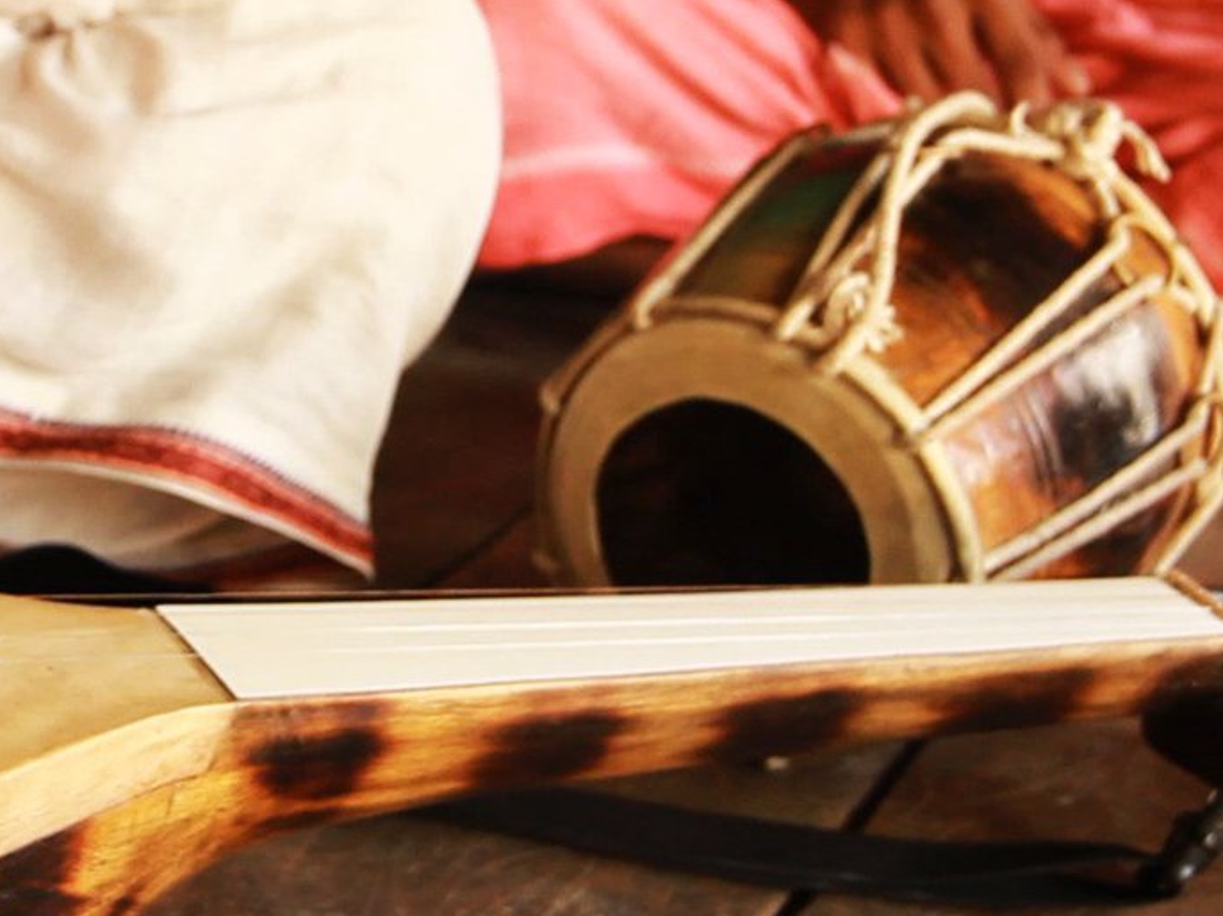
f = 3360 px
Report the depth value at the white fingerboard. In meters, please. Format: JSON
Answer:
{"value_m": 1.13}
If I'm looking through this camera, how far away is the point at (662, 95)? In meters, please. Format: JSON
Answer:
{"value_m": 1.71}
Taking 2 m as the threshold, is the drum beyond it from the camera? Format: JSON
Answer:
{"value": false}
